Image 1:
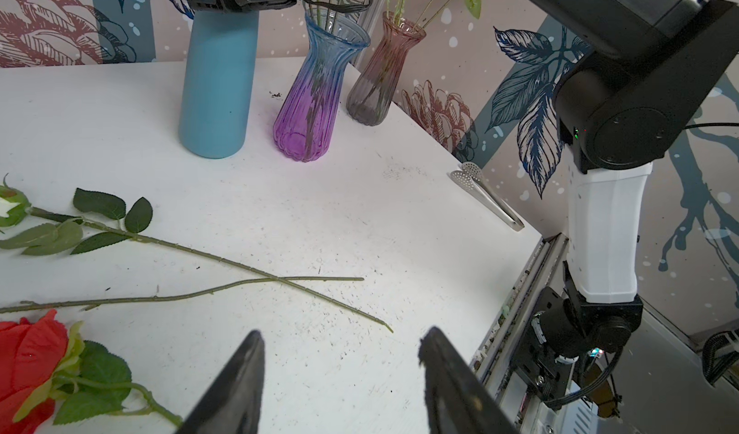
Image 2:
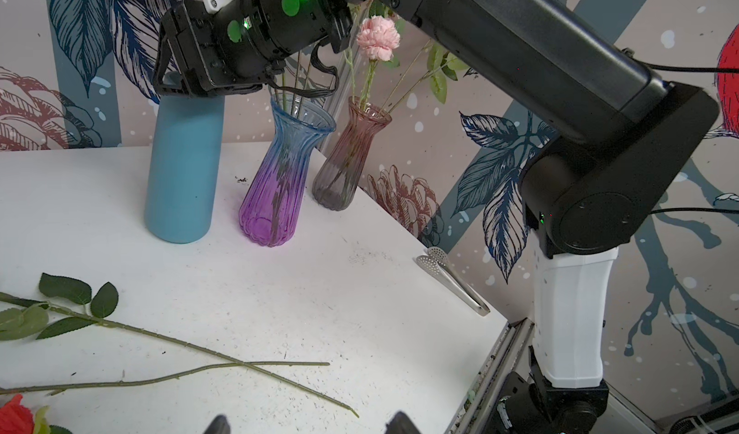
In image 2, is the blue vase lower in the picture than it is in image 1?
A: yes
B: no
A
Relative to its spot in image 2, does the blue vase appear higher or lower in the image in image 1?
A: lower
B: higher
B
